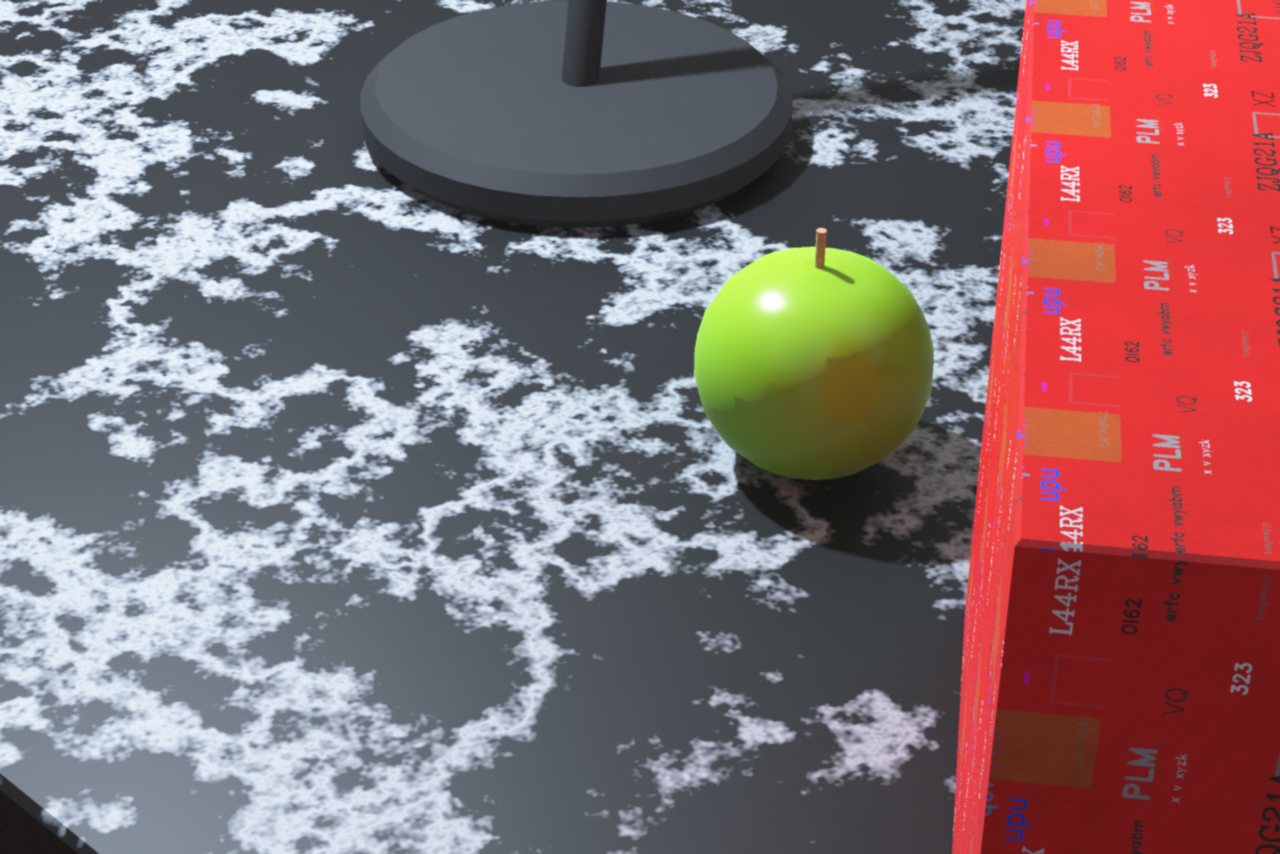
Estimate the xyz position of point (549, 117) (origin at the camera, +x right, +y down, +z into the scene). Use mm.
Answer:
(-28, -95, 806)

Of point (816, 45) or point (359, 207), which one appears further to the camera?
point (816, 45)

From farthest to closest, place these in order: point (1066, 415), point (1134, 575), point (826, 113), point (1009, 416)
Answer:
point (826, 113) → point (1009, 416) → point (1066, 415) → point (1134, 575)

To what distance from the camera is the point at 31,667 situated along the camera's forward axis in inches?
23.75

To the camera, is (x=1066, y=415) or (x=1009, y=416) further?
(x=1009, y=416)

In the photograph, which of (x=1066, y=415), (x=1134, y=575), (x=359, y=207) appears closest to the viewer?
(x=1134, y=575)

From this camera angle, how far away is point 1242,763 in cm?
37.4

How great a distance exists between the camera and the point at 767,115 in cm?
80.9

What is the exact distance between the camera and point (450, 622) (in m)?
0.62

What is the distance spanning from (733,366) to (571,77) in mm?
207

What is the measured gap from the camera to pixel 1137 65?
1.603 feet

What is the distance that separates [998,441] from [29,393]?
1.059ft

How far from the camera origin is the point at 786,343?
639mm

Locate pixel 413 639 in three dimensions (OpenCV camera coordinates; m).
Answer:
(-0.053, 0.050, 0.614)

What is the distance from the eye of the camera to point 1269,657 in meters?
0.36

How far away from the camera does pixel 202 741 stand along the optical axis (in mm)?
582

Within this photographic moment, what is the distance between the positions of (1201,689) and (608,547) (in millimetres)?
291

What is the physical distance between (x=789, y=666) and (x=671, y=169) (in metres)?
0.22

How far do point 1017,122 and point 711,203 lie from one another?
0.889 feet

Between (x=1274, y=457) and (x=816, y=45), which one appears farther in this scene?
(x=816, y=45)

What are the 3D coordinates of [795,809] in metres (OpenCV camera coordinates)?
(0.034, 0.082, 0.566)

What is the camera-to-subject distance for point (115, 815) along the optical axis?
56.1 cm

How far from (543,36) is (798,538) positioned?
26.7 centimetres
